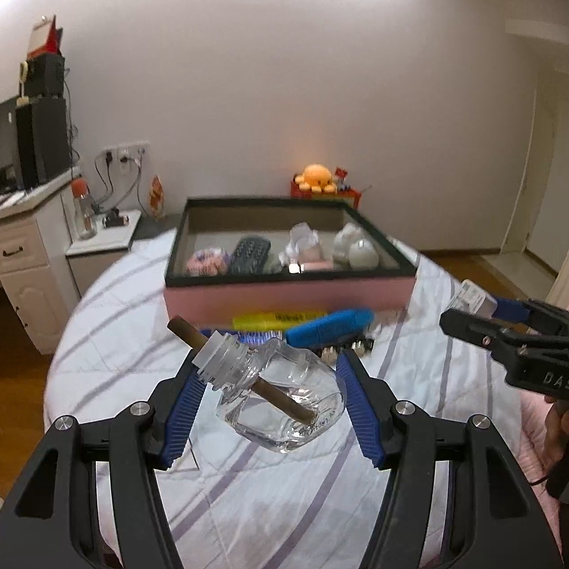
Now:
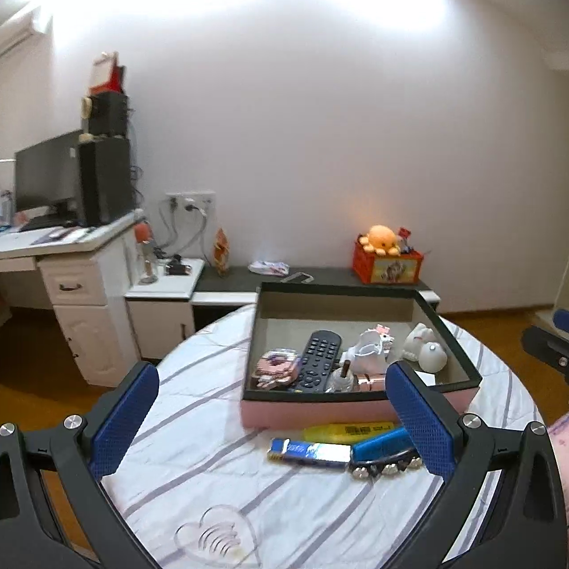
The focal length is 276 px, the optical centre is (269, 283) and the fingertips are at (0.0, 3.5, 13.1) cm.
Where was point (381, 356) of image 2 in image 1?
[311, 248]
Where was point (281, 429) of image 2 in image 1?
[209, 322]
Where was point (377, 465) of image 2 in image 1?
[314, 351]
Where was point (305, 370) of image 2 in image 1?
[233, 268]
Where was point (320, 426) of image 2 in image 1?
[249, 315]
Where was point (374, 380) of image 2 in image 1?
[305, 266]
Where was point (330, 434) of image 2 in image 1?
[260, 321]
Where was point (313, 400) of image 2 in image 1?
[241, 282]
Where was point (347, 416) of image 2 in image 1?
[277, 302]
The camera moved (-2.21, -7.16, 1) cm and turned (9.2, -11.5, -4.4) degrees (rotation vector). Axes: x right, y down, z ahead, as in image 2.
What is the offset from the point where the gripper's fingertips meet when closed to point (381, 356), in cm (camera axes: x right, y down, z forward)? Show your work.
Match in image 1: (311, 248)
Lens distortion: too large to triangulate
Depth ≈ 29.3 cm
Right of the camera ≈ 13.0 cm
Down from the camera ≈ 8.5 cm
Offset = (right, down, depth) - fingertips = (13.0, 8.5, 29.3) - (0.0, 3.5, 13.1) = (13.0, 5.0, 16.2) cm
Between the fingers? no
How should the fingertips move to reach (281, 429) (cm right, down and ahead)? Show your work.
Match in image 1: (209, 322)
Lens distortion: too large to triangulate
Depth ≈ 25.9 cm
Right of the camera ≈ 1.3 cm
Down from the camera ≈ 15.2 cm
Offset = (right, down, depth) - fingertips = (1.3, 15.2, 25.9) - (0.0, 3.5, 13.1) = (1.3, 11.7, 12.8) cm
Between the fingers? no
